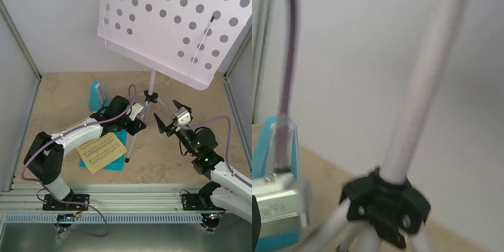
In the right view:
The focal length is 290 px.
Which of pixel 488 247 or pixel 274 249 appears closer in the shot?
pixel 274 249

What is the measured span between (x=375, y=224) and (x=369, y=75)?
522 millimetres

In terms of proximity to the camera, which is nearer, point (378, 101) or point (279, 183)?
point (279, 183)

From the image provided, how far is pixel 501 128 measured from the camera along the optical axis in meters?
0.540

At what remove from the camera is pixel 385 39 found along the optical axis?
63.7 cm

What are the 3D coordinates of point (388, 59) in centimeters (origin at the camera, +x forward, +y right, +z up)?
(64.2, 2.2, 15.0)

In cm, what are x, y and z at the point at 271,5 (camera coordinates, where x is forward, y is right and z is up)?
(80.2, -30.0, 33.9)

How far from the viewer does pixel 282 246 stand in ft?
1.553

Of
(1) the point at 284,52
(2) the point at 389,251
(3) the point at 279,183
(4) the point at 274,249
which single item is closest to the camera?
(3) the point at 279,183

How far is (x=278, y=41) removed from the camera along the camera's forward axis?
81.6cm

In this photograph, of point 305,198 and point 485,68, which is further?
point 485,68

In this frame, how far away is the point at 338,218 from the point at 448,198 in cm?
46.5

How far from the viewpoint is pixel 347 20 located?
682mm

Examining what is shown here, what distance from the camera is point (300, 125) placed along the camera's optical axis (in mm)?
816

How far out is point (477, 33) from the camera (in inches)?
21.04

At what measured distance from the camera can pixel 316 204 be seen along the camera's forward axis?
23.84 inches

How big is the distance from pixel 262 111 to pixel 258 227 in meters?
0.863

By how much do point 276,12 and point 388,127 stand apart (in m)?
0.471

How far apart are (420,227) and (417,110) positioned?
0.264 ft

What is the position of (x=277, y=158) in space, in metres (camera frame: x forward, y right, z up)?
(0.218, -0.075, -0.024)

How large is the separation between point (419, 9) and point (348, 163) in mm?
404

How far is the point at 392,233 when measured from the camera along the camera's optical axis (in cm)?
18.2

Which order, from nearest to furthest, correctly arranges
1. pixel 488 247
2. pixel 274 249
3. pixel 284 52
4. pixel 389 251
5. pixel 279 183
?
pixel 279 183 < pixel 274 249 < pixel 389 251 < pixel 488 247 < pixel 284 52
